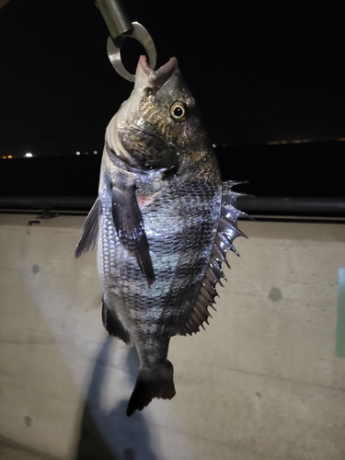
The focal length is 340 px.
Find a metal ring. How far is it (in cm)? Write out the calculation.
Pixel: (143, 40)
Endpoints: (113, 66), (150, 35)
Apparent size = sqrt((150 - 113)**2 + (66 - 35)**2) = 48 px
Actual size ~ 4.4 cm
Depth = focal length * actual size / apparent size = 340 * 4.4 / 48 = 31.2 cm
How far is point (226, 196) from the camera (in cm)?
37.7
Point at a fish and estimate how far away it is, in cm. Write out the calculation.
Pixel: (160, 224)
Endpoints: (141, 409), (171, 59)
Apparent size = sqrt((171 - 141)**2 + (409 - 59)**2) = 351 px
Actual size ~ 37.7 cm
Depth = focal length * actual size / apparent size = 340 * 37.7 / 351 = 36.5 cm
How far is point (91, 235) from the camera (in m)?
0.389
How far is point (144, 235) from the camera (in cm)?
35.0
